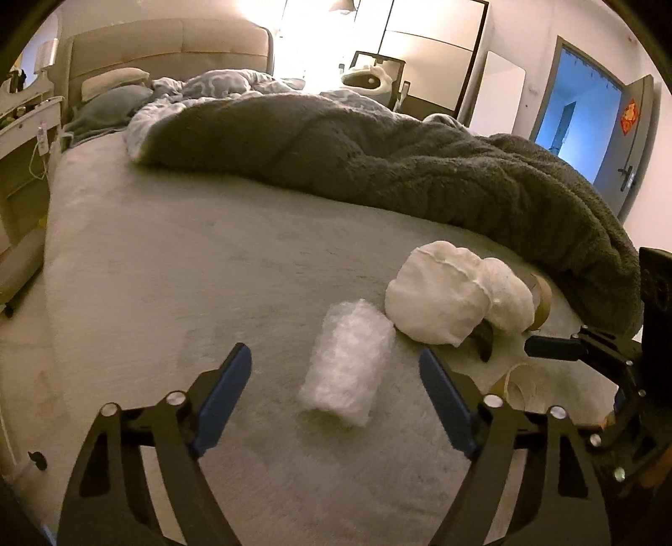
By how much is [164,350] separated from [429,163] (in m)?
0.323

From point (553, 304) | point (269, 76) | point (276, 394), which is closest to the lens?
point (276, 394)

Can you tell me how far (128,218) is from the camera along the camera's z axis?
0.668 feet

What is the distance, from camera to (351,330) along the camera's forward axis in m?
0.124

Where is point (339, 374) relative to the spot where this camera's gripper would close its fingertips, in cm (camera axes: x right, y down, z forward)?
(0.3, 0.8, -2.2)

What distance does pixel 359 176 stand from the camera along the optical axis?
274mm

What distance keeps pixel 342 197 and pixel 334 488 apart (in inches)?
10.66

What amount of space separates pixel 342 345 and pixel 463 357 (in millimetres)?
98

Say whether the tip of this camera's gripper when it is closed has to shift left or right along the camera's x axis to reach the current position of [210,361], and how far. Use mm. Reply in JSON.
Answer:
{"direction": "left", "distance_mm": 68}

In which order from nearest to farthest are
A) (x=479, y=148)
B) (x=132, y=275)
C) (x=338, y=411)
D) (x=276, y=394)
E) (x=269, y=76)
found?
(x=338, y=411)
(x=276, y=394)
(x=132, y=275)
(x=479, y=148)
(x=269, y=76)

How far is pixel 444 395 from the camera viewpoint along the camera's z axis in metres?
0.083

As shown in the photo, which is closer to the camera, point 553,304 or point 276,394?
point 276,394

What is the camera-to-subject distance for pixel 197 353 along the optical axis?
0.128 metres

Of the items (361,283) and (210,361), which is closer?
(210,361)

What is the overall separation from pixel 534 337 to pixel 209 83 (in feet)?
4.669

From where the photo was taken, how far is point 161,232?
0.644ft

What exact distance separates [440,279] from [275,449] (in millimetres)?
135

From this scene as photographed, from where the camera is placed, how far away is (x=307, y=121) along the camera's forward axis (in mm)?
255

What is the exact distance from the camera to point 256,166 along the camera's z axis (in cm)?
27.9

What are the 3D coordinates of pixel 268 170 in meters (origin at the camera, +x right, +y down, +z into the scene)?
(-0.077, -0.128, 0.281)

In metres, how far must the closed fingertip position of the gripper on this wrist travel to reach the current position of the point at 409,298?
0.061

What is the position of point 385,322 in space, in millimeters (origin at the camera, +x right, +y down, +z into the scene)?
(28, 24, 136)

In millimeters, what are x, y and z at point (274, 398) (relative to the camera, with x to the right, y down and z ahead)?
(-30, 61, 119)

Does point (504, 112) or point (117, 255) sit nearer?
point (117, 255)

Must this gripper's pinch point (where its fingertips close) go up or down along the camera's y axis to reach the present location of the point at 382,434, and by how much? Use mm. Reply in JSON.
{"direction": "down", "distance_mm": 45}

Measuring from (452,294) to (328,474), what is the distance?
121mm

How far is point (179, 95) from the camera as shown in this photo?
77.3 cm
